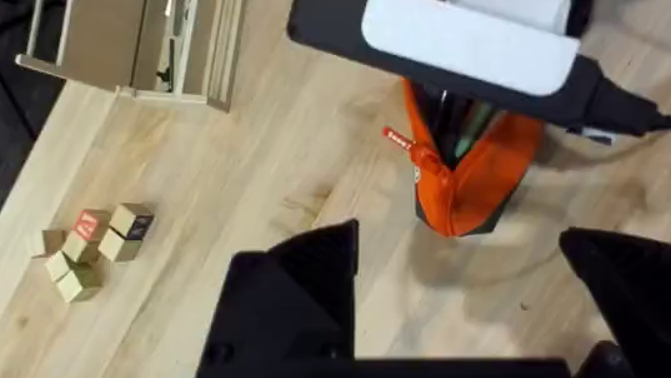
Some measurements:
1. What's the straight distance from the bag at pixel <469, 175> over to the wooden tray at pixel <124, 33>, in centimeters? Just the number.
41.6
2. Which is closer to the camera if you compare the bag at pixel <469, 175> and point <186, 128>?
bag at pixel <469, 175>
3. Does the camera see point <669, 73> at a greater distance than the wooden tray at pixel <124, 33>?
no
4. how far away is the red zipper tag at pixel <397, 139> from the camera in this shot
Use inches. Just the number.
15.1
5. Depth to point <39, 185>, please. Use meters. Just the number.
0.640
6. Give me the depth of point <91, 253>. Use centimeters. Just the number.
57.8
